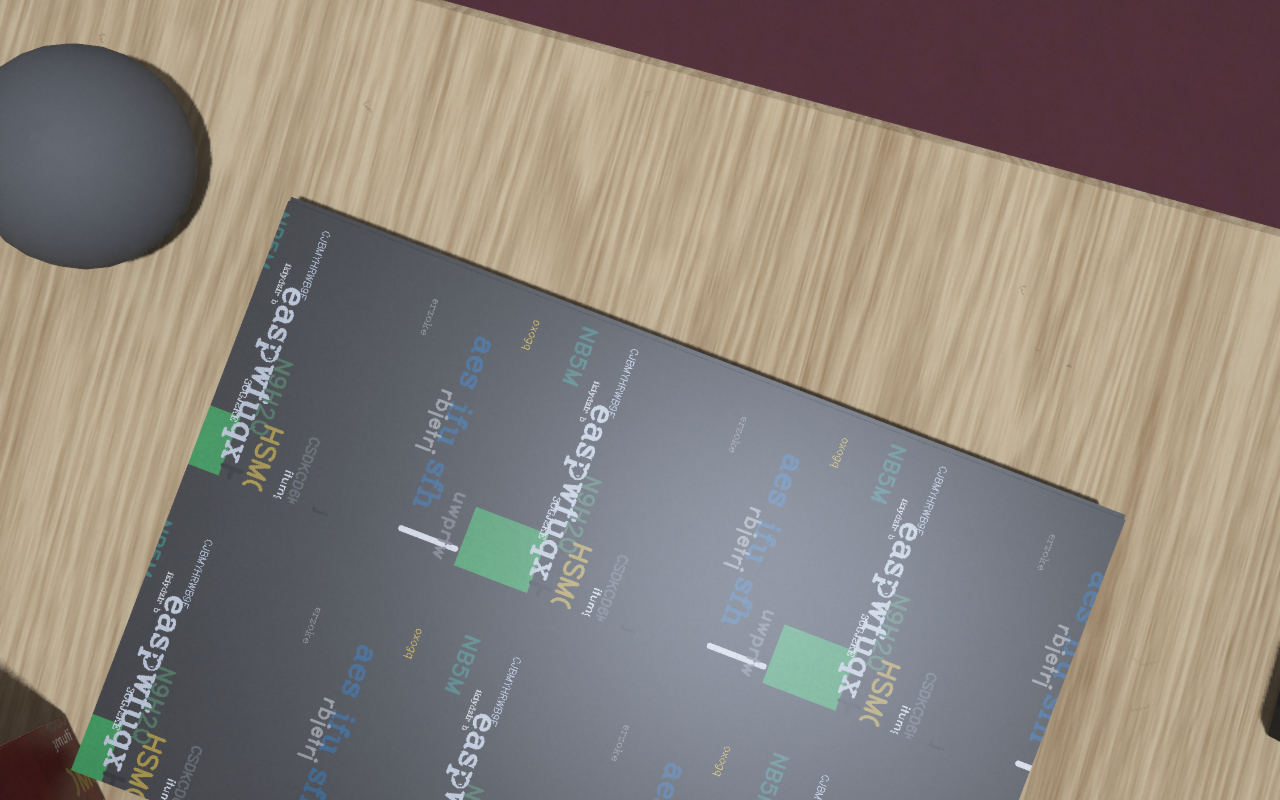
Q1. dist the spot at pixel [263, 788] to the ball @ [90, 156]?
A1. Approximately 12.5 cm

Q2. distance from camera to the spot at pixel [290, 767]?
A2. Approximately 29.1 cm

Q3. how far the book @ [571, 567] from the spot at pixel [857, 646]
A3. Approximately 5.8 cm

